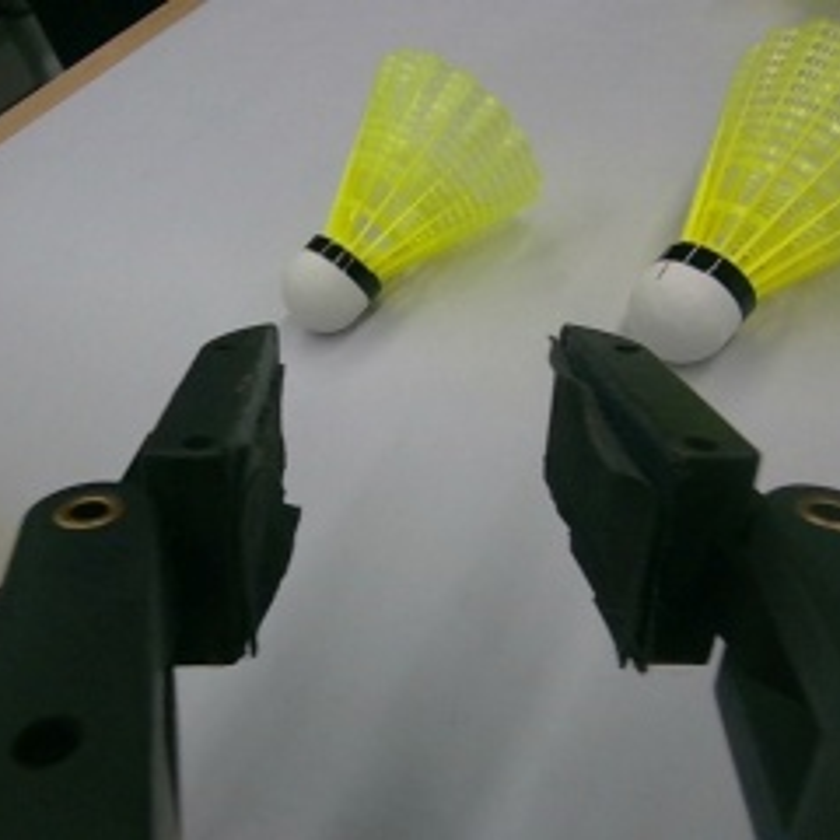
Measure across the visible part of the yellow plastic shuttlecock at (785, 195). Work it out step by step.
Actual size ≈ 4.9 cm
Endpoints: (728, 104), (829, 264)
Size in pixels = √((829 - 728)² + (264 - 104)²) = 189 px
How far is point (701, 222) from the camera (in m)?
0.186
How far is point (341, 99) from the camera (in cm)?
34.9
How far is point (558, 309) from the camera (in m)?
0.220
